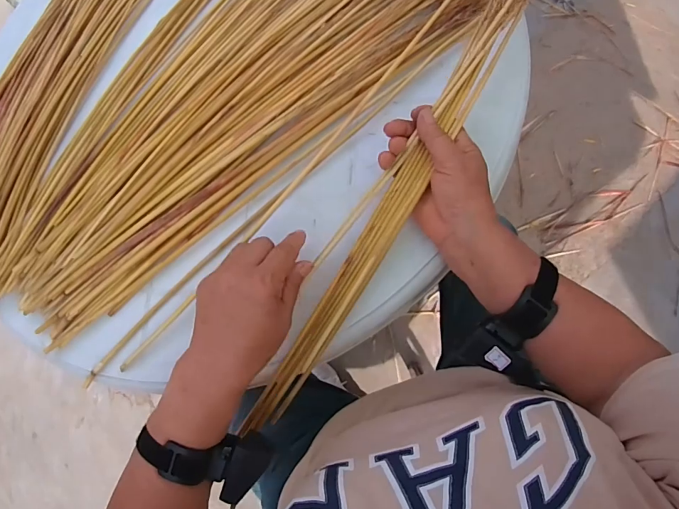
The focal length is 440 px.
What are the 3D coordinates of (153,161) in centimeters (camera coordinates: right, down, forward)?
(-19.4, -9.3, 41.9)

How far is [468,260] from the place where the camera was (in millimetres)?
351

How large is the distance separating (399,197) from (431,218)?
0.033 metres

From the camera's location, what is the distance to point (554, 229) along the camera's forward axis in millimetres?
1036

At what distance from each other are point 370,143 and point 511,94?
0.162 metres

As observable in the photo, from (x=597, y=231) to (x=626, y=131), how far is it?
355 mm

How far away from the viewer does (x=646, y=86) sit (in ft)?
3.584

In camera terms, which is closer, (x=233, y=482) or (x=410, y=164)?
(x=233, y=482)

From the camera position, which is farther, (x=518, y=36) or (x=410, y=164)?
(x=518, y=36)

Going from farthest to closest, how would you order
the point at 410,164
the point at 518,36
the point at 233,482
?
the point at 518,36 > the point at 410,164 > the point at 233,482

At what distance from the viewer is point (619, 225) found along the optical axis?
103.8 cm

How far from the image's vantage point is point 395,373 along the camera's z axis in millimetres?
1036

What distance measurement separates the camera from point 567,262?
3.183ft

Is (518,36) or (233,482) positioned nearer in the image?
(233,482)

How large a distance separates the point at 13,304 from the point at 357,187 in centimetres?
43.1

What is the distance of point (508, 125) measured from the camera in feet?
1.328

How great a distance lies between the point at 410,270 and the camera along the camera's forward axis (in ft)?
1.265

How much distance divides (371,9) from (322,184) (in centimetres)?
20.8

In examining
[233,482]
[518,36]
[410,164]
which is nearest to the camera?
[233,482]

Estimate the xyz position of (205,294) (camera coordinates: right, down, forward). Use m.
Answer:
(-0.099, 0.031, 0.316)

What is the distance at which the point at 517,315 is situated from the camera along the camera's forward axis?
1.111 ft

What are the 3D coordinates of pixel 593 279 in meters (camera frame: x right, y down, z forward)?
(0.637, 0.086, 0.967)

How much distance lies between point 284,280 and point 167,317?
0.491 feet
